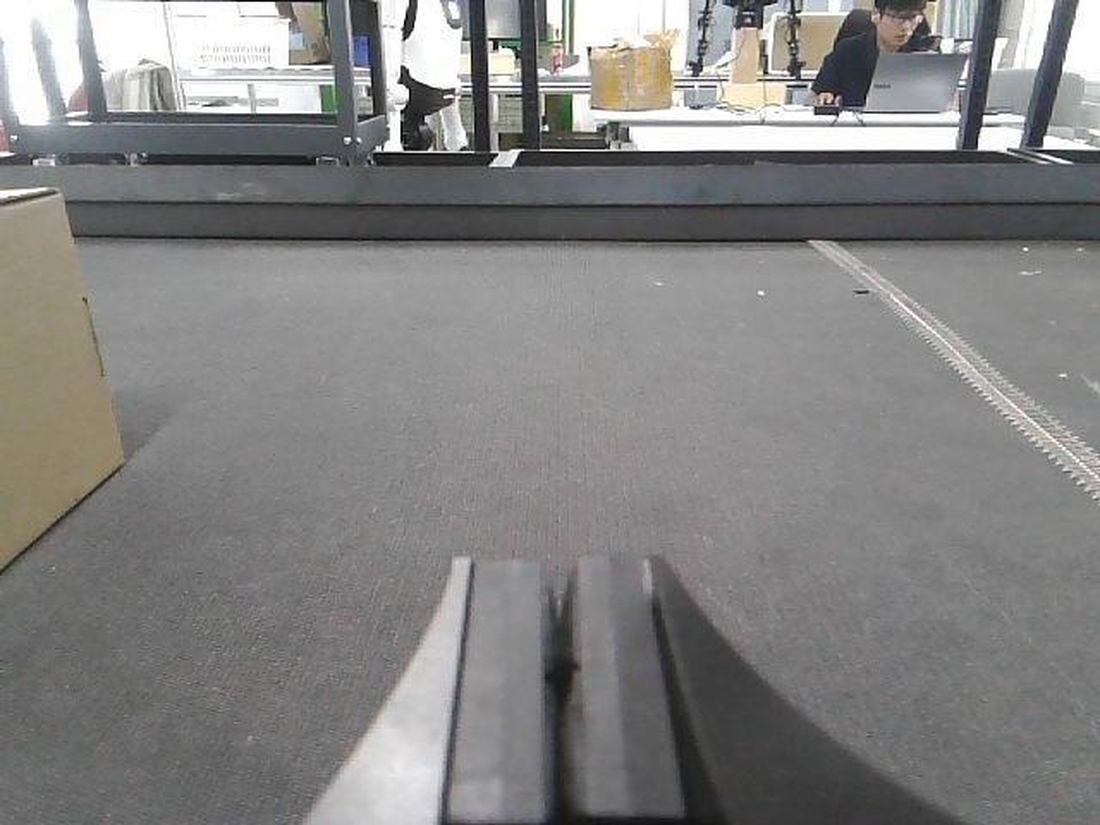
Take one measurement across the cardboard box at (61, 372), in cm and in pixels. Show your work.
Physical span: about 15.8 cm
Edges: (61, 196), (61, 516)
Span in the image = 516 - 196 = 320 px
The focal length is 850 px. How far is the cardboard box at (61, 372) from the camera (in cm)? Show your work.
Depth = focal length * physical span / span in the image = 850 * 15.8 / 320 = 42.0 cm
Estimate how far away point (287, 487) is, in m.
0.44
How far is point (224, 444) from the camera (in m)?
0.49
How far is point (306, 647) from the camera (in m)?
0.33
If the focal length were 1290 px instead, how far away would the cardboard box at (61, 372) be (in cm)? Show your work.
Depth = focal length * physical span / span in the image = 1290 * 15.8 / 320 = 63.7 cm
